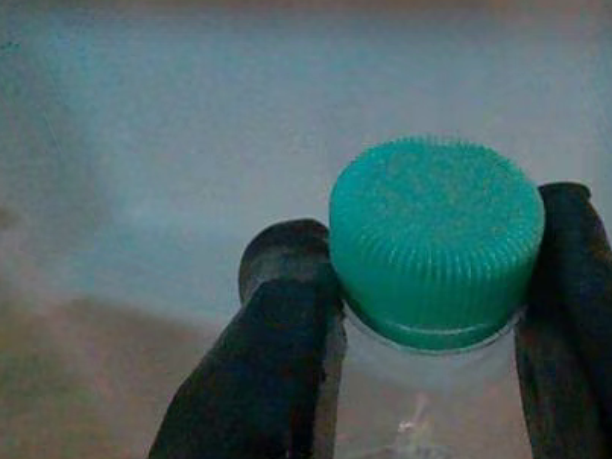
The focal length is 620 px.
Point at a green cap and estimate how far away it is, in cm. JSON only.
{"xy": [438, 219], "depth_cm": 8.2}
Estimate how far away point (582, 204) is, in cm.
9.1
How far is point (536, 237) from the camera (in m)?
0.081
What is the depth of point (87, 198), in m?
0.347
